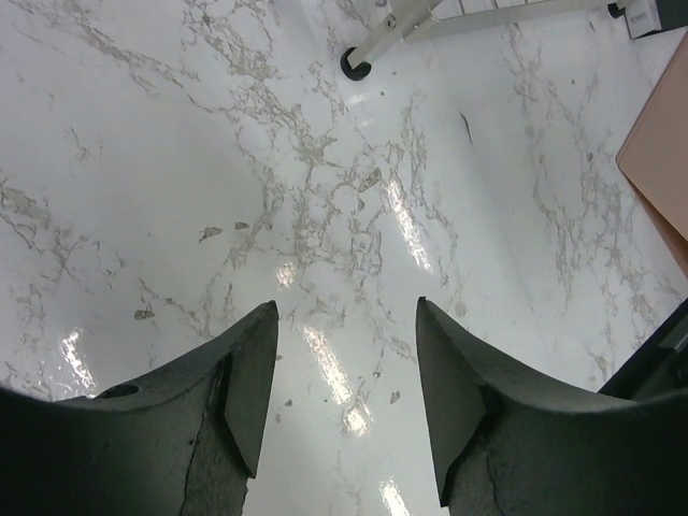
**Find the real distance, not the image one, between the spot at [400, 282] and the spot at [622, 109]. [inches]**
14.8

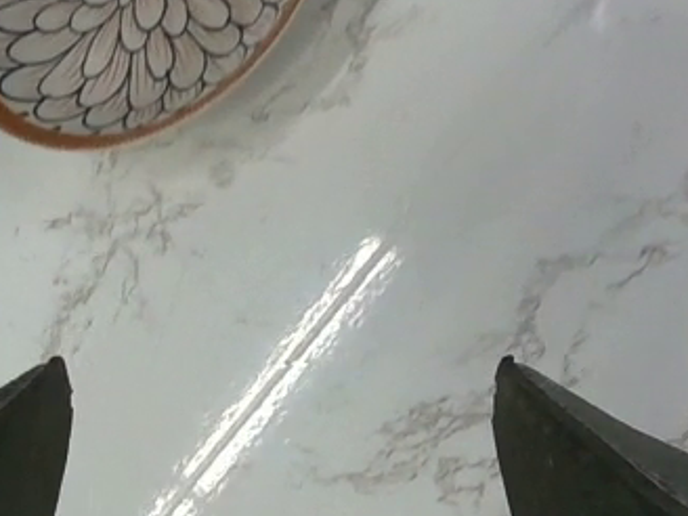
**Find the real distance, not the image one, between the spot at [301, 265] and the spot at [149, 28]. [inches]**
5.4

